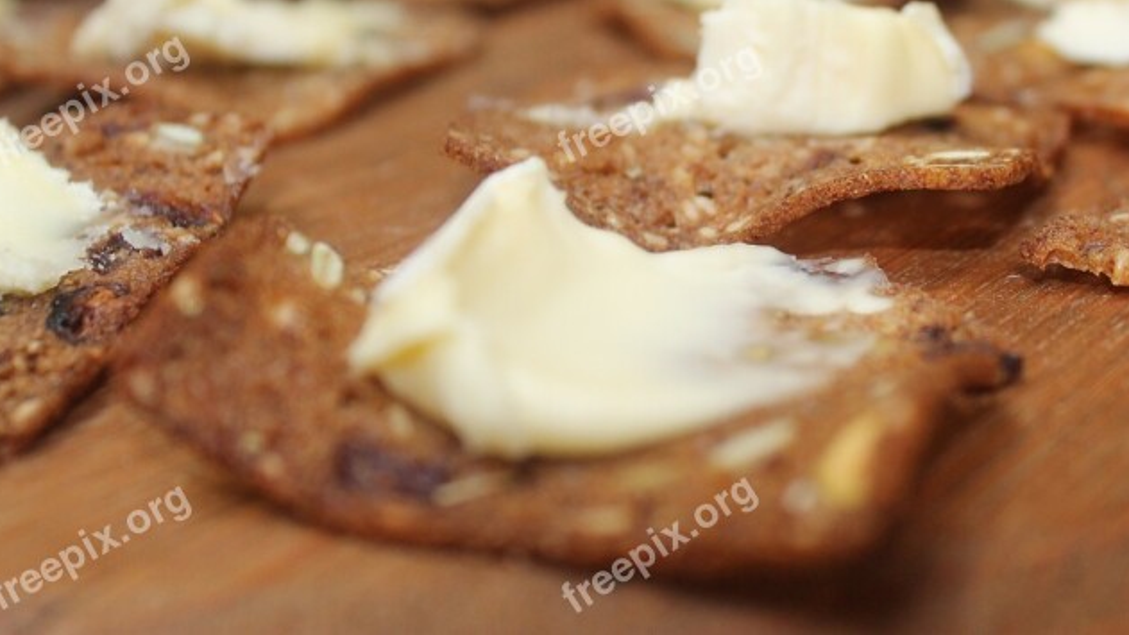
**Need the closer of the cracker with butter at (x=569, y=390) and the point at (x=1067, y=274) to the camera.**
Going with the cracker with butter at (x=569, y=390).

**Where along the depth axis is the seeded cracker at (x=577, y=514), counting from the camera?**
The camera is 13.3 centimetres from the seeded cracker at (x=577, y=514).

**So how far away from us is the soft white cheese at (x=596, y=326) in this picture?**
Estimated at 14.4 centimetres.

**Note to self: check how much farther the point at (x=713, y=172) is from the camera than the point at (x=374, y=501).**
Estimated 4.0 centimetres.

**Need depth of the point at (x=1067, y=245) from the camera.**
16.4 centimetres or so.

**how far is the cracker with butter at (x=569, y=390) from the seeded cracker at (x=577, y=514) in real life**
Around 0.9 centimetres, point to point.

